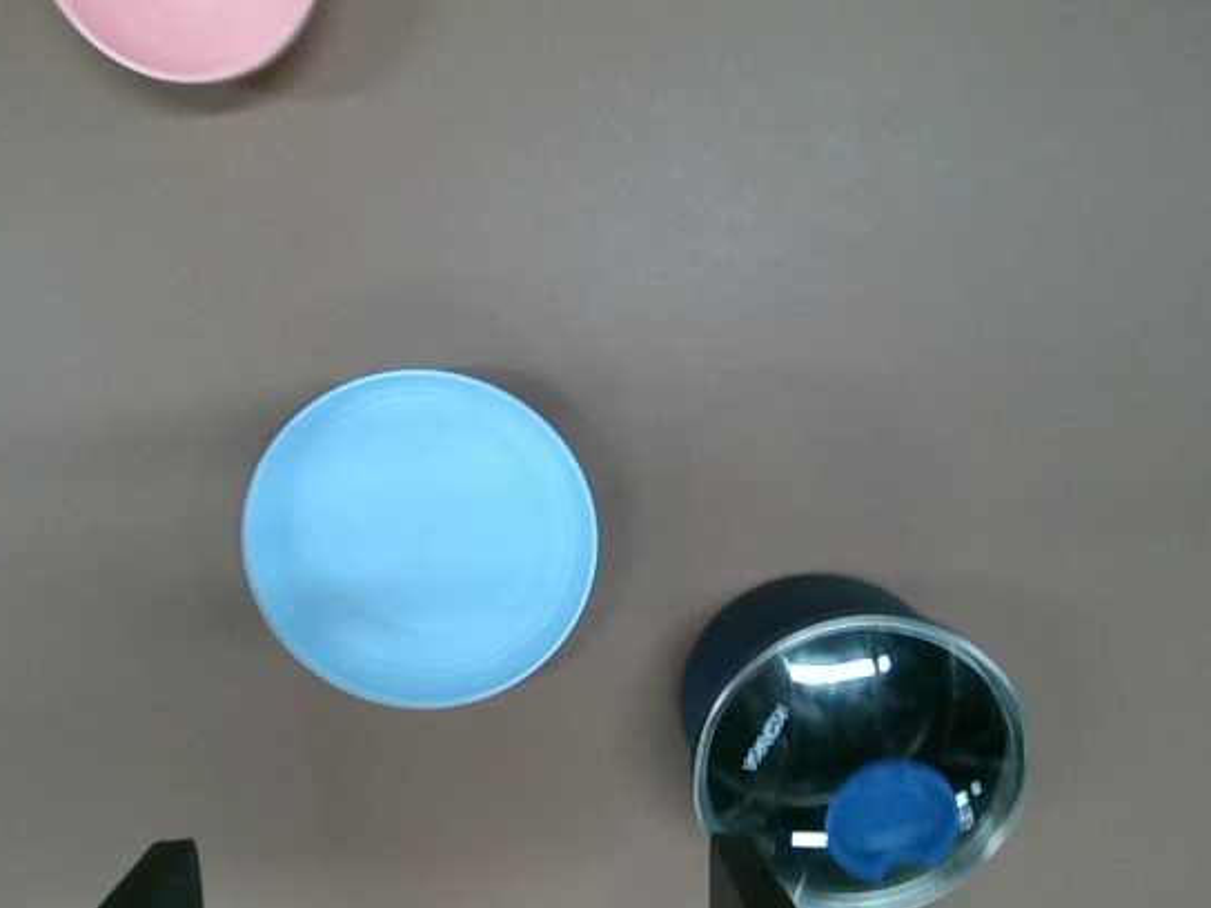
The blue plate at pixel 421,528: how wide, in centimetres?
20.3 centimetres
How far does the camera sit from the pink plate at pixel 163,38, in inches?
17.1 inches
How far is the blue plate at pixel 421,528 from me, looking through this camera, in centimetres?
50.9 centimetres
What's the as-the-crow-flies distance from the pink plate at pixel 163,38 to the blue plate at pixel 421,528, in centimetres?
28.8 centimetres
